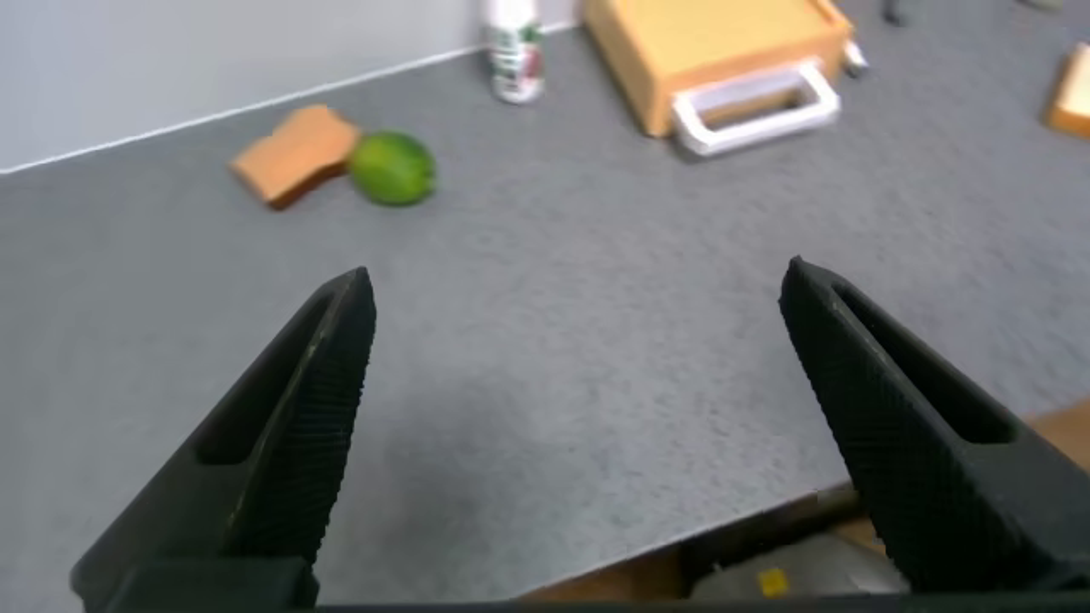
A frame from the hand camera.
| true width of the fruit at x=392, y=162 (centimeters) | 7.8 |
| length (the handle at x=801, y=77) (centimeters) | 15.2 |
